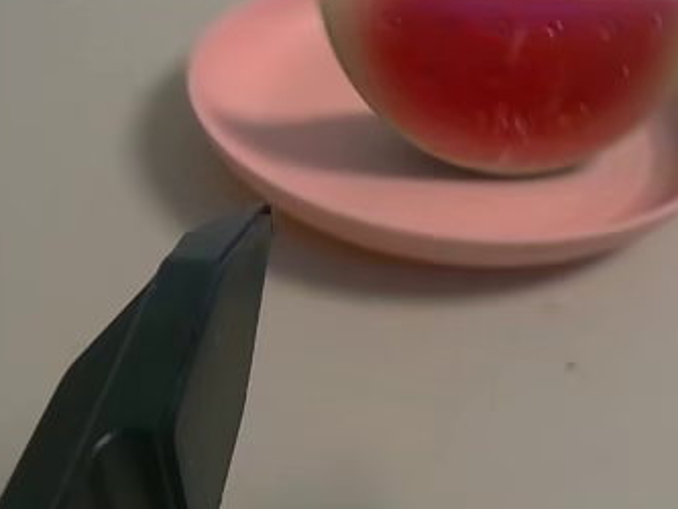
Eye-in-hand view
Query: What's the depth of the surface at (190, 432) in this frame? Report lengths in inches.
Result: 3.5 in.
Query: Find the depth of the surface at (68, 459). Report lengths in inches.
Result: 3.2 in.
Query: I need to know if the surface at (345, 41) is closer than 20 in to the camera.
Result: Yep.
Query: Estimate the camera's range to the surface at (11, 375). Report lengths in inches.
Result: 8.2 in.
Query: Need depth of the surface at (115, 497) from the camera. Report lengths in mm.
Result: 86 mm.
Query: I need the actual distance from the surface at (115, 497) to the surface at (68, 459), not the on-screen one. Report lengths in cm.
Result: 0.7 cm.
